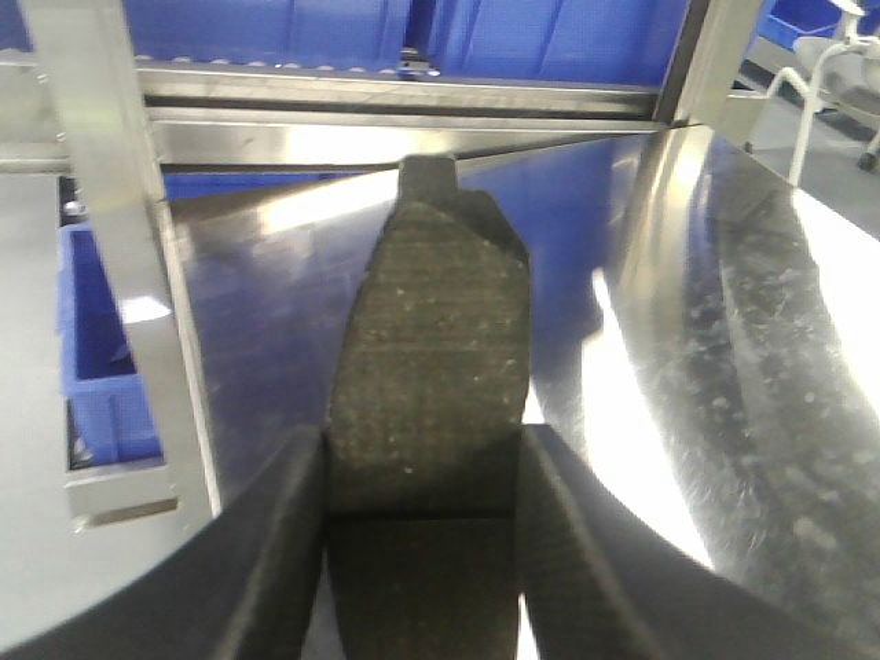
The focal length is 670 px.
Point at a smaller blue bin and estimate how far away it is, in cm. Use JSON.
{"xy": [102, 384], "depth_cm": 80.0}
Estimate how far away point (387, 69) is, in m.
0.76
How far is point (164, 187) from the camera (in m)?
0.61
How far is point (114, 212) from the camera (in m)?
0.58
